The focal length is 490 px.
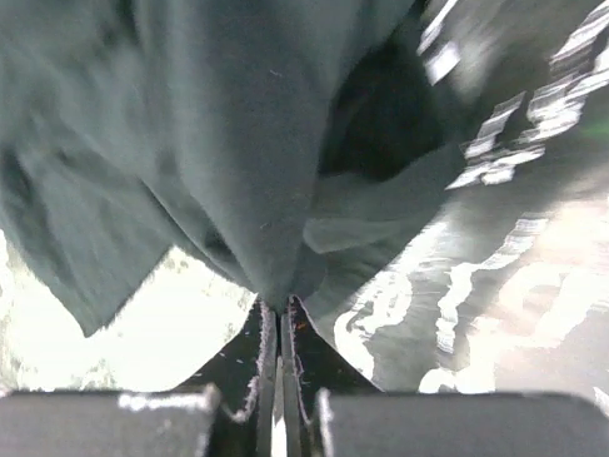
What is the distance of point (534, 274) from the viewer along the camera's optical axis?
21.9 centimetres

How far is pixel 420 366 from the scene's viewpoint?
10.02 inches

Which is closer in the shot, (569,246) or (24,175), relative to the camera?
(569,246)

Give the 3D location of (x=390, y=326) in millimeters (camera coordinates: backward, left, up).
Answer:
(-254, -44, -50)

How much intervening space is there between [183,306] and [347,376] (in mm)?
235

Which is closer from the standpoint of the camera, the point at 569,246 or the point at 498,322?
the point at 569,246

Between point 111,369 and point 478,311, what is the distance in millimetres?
261

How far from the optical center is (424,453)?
3.2cm

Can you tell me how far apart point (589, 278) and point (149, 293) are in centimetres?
24.5

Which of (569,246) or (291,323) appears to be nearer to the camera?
(291,323)

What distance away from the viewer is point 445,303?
9.40 inches

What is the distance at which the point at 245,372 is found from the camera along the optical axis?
86mm

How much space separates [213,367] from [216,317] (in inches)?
8.34

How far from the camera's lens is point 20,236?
32.8 centimetres

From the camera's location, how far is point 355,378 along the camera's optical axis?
0.279 feet

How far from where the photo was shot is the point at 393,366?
0.853ft

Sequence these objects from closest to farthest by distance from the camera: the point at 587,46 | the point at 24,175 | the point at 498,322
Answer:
the point at 587,46, the point at 498,322, the point at 24,175

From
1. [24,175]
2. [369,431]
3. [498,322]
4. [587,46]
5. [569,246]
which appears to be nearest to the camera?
[369,431]

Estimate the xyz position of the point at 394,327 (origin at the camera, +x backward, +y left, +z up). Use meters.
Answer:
(-0.253, -0.046, -0.051)

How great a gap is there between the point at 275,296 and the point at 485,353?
5.76 inches

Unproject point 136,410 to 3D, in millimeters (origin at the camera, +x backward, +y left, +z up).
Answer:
(-33, 12, -13)

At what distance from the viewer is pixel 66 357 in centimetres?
36.8

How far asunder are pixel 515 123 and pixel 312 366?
15.8 cm
